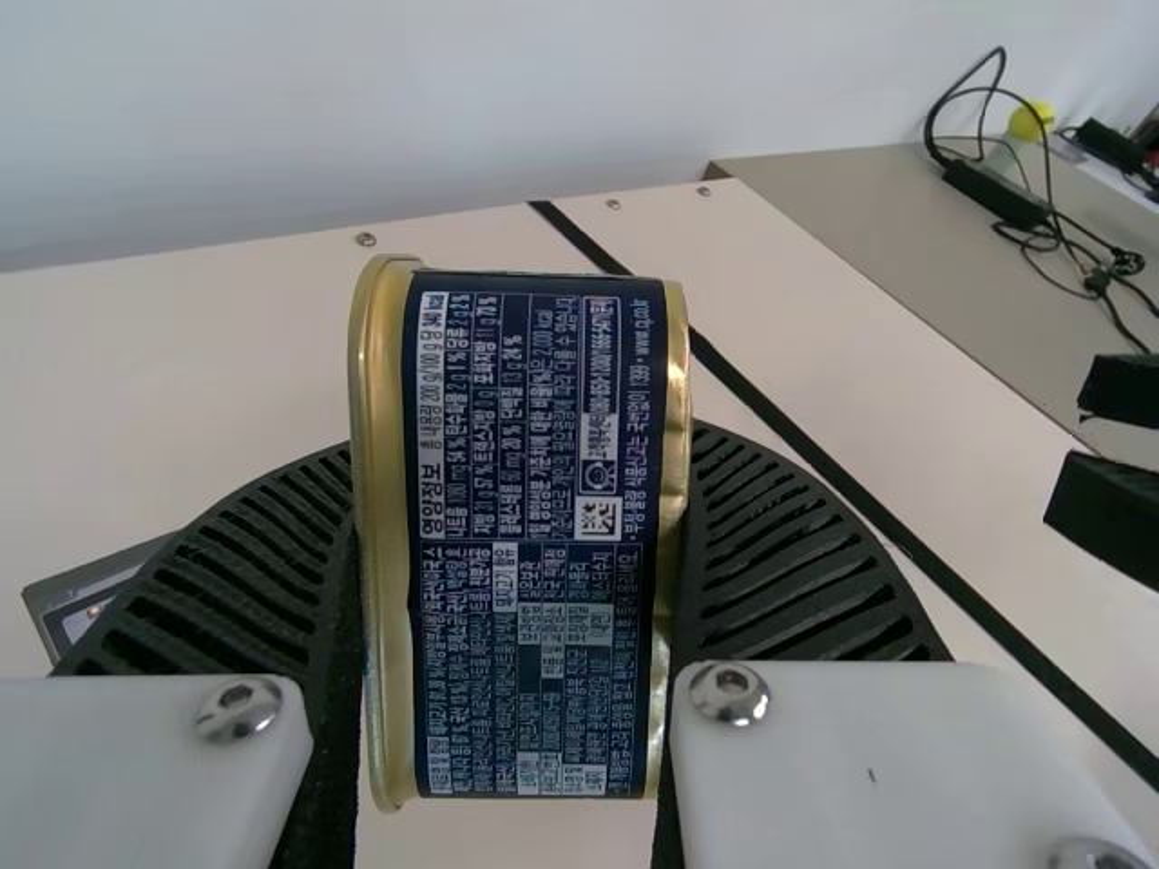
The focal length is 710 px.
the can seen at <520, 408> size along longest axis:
82 millimeters
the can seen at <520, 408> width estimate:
47 millimeters
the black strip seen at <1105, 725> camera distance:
413 millimeters
